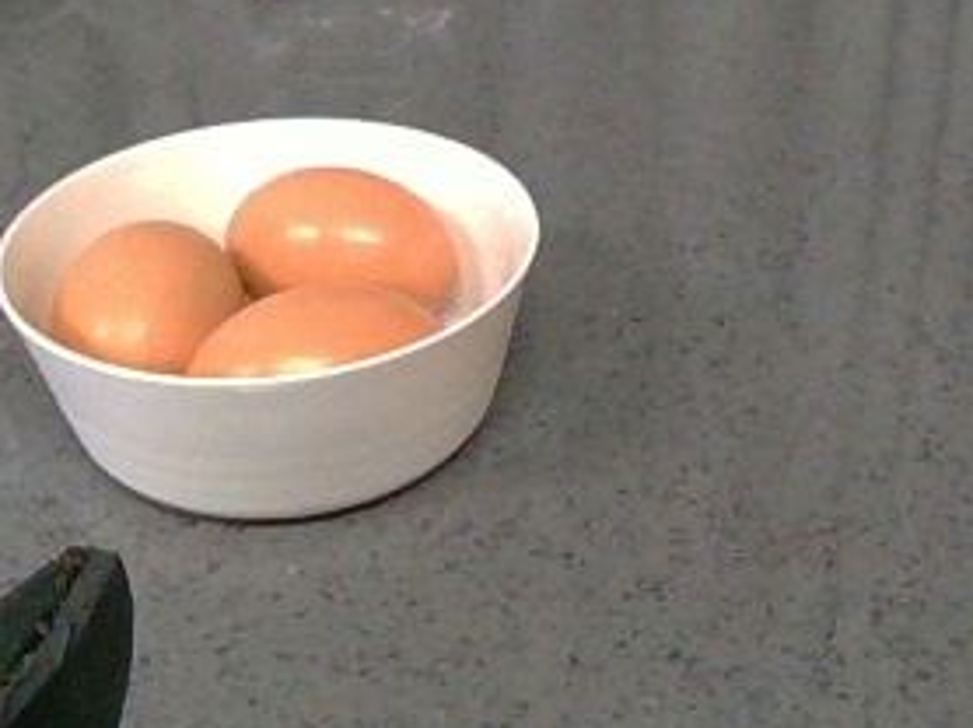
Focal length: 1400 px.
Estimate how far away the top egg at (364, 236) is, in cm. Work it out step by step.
Actual size ≈ 5.4 cm
Edge pixels: (229, 226), (452, 244)
Size in the image = sqrt((452 - 229)^2 + (244 - 226)^2) = 224 px
Depth = focal length * actual size / size in the image = 1400 * 5.4 / 224 = 33.8 cm
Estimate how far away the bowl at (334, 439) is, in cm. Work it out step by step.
Actual size ≈ 10.4 cm
Edge pixels: (8, 318), (512, 318)
Size in the image = 512 - 8 = 504 px
Depth = focal length * actual size / size in the image = 1400 * 10.4 / 504 = 28.9 cm
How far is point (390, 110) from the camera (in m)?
0.484
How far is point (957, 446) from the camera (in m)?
0.320
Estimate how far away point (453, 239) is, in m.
0.340
